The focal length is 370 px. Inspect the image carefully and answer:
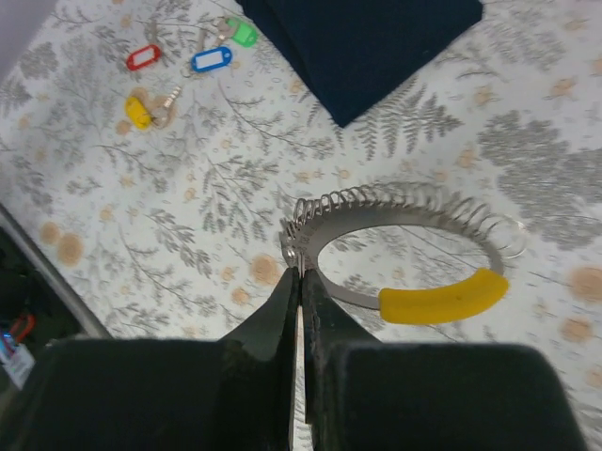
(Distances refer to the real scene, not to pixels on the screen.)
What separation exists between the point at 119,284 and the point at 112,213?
0.084 metres

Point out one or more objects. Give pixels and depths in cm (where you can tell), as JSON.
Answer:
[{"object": "dark cloth", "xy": [377, 37], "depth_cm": 33.5}, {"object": "keyring", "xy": [442, 299]}]

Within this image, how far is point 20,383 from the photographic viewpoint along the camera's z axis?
1.463 feet

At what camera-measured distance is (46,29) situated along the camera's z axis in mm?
491

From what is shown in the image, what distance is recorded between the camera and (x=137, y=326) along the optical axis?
409 millimetres

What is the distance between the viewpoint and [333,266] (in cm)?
35.3

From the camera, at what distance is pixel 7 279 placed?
41.9 centimetres

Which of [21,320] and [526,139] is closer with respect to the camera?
[526,139]

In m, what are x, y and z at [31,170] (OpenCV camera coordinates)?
(-0.357, -0.077, 0.475)

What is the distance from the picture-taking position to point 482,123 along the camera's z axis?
0.327 m

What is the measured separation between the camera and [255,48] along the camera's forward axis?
398 mm

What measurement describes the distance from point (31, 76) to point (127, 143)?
196 mm

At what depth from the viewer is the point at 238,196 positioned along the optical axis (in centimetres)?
38.8

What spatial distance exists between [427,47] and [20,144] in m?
0.516

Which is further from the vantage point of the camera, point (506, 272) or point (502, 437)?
point (506, 272)

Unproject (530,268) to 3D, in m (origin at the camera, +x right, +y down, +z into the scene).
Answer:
(0.190, 0.032, 0.306)

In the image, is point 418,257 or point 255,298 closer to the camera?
point 418,257

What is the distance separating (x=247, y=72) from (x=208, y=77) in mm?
48
